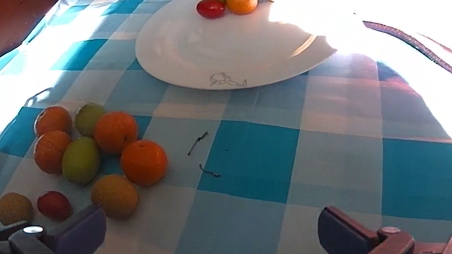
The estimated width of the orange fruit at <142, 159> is 0.029 m.
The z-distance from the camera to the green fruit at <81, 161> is 0.224 m.
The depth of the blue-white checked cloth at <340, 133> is 0.218 m.
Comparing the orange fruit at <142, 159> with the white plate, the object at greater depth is the white plate.
